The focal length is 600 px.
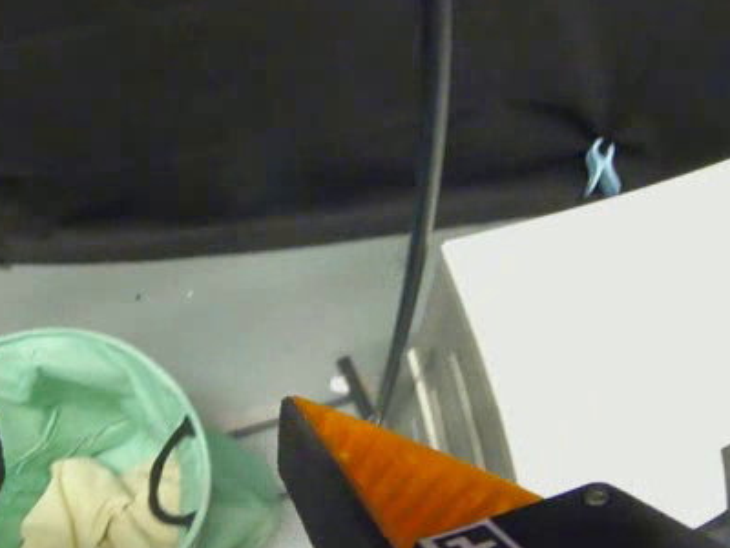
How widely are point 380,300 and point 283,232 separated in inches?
10.23

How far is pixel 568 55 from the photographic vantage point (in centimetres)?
99.4

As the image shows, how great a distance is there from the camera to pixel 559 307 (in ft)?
1.843

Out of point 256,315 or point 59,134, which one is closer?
point 59,134

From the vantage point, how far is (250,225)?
3.936ft

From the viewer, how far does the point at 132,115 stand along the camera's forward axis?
2.887 feet

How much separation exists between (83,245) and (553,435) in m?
1.028

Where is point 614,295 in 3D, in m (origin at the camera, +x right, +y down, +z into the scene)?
(0.266, 0.038, 0.572)

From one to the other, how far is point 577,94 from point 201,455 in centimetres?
98.7

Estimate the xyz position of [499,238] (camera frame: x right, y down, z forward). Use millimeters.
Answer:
(142, -35, 600)

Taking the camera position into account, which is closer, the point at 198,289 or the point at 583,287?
the point at 583,287

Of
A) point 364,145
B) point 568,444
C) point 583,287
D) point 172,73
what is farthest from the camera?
point 364,145

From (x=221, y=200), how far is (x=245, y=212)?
6.6 centimetres

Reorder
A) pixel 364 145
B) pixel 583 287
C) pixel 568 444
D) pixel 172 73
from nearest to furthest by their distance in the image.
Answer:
1. pixel 568 444
2. pixel 583 287
3. pixel 172 73
4. pixel 364 145

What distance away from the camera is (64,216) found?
1070 millimetres

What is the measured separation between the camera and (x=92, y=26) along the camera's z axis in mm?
707

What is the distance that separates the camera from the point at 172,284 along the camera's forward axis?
1206 mm

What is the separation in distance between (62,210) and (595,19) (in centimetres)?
113.0

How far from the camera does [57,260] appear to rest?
1.167 m

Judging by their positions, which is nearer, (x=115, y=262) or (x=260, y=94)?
(x=260, y=94)

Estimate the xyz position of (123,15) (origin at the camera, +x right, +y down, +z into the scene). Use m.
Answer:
(-0.330, -0.422, 0.707)

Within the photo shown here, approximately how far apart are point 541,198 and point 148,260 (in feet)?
2.924

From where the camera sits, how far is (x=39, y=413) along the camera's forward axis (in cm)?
80.1
